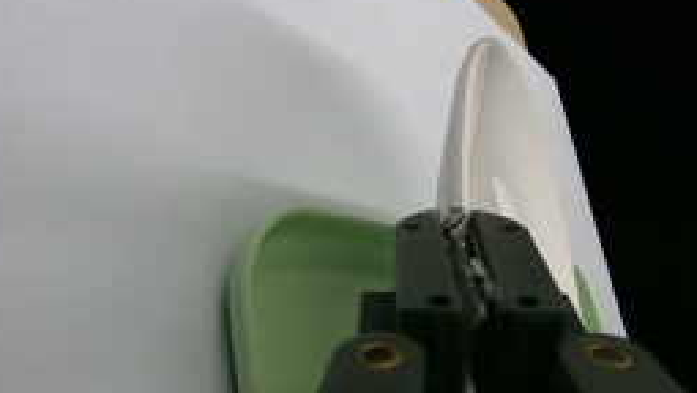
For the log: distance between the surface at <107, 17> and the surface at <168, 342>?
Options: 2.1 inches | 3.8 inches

3.8 inches

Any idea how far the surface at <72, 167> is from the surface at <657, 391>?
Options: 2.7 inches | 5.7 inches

5.7 inches

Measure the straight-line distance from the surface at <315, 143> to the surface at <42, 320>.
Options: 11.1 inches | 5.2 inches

5.2 inches

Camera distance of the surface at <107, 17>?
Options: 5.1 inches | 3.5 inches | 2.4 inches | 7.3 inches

7.3 inches

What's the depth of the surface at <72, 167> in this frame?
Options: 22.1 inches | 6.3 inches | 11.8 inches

6.3 inches

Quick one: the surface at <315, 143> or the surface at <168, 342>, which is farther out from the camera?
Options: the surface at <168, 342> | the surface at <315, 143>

the surface at <315, 143>

